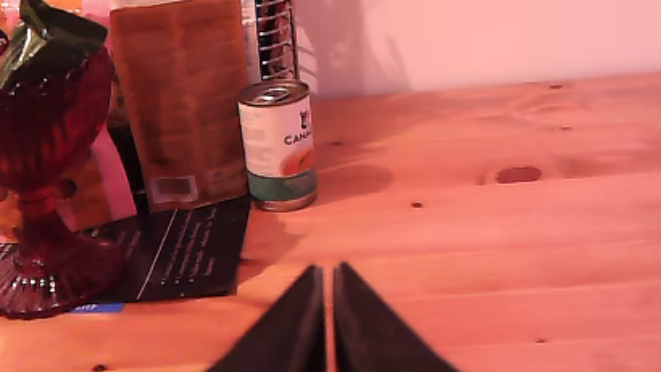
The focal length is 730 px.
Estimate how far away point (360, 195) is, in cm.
57.1
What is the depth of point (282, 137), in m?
0.528
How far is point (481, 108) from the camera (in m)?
0.725
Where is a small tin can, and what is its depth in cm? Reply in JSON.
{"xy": [276, 103], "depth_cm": 51.9}
